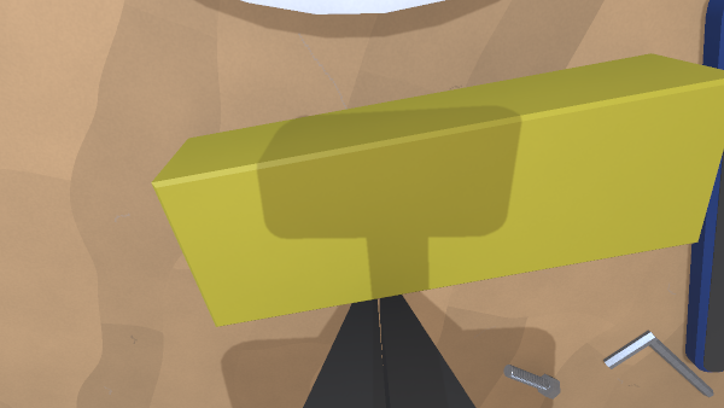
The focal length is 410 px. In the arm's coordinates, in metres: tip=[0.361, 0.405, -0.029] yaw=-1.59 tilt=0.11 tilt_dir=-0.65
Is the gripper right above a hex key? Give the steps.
Hex key: at (663, 353)
Going straight down, the gripper lands at: (370, 253)
Gap right in the picture ≈ 0.116 m
Gap up in the picture ≈ -0.055 m
Picture right, in the arm's axes = (cos(yaw), sin(yaw)) = (cos(-1.59), sin(-1.59)) = (-0.019, -1.000)
Picture up, in the arm's axes = (-sin(yaw), cos(yaw)) = (1.000, -0.019)
Move = gap right × picture right + gap up × picture up = 0.116 × (-0.019, -1.000) + (-0.055) × (1.000, -0.019) = (-0.057, -0.115) m
Target = tip + move = (0.361, 0.405) + (-0.057, -0.115) = (0.304, 0.290) m
Distance to move = √((-0.057)² + (-0.115)²) = 0.128 m
Lined up (within 0.02 m)? 0.128 ≥ 0.02, so no
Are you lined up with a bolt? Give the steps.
Bolt: at (539, 382)
Going straight down, the gripper lands at: (370, 253)
Gap right in the picture ≈ 0.066 m
Gap up in the picture ≈ -0.064 m
Picture right, in the arm's axes = (cos(yaw), sin(yaw)) = (cos(-1.59), sin(-1.59)) = (-0.019, -1.000)
Picture up, in the arm's axes = (-sin(yaw), cos(yaw)) = (1.000, -0.019)
Move = gap right × picture right + gap up × picture up = 0.066 × (-0.019, -1.000) + (-0.064) × (1.000, -0.019) = (-0.065, -0.065) m
Target = tip + move = (0.361, 0.405) + (-0.065, -0.065) = (0.296, 0.340) m
Distance to move = √((-0.065)² + (-0.065)²) = 0.092 m
Lined up (within 0.02 m)? 0.092 ≥ 0.02, so no
